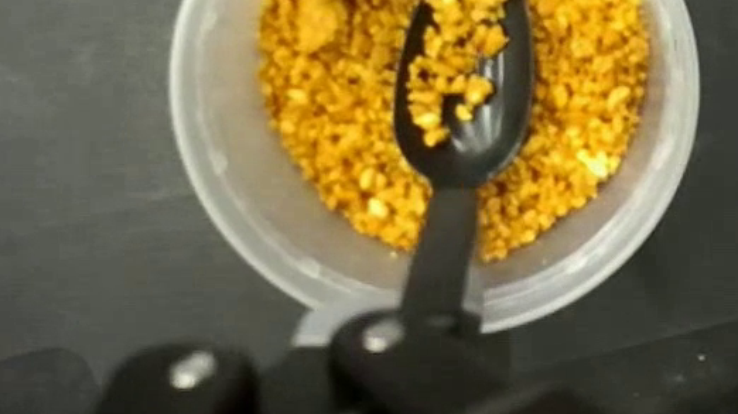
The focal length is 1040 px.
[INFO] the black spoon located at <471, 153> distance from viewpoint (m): 0.254
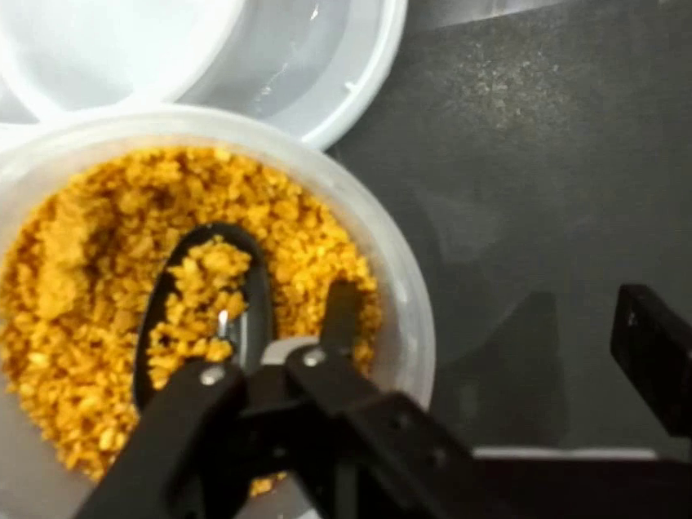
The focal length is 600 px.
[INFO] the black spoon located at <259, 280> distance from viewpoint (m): 0.156
